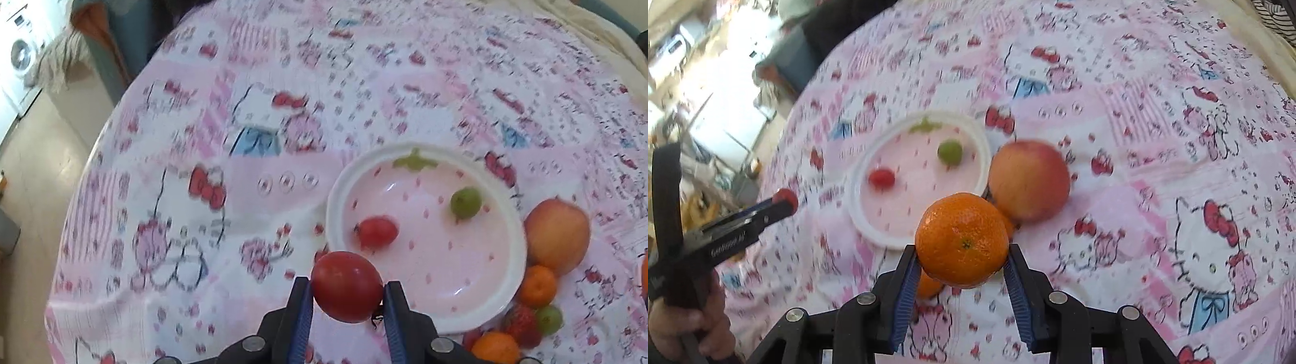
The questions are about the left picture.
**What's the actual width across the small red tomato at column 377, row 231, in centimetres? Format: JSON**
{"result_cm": 3.8}

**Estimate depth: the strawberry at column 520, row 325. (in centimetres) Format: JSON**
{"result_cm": 21.1}

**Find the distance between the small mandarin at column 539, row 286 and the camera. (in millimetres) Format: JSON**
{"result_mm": 229}

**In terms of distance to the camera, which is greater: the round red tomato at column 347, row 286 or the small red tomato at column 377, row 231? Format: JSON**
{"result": "small red tomato"}

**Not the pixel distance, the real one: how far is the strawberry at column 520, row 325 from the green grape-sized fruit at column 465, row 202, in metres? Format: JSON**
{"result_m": 0.130}

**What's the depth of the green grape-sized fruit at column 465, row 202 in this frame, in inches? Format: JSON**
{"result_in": 10.9}

